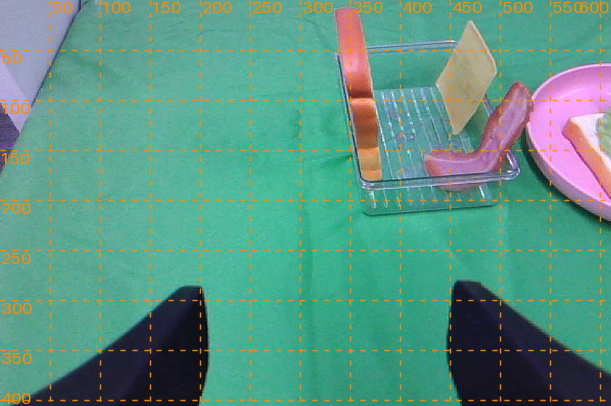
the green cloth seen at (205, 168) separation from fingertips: 384 mm
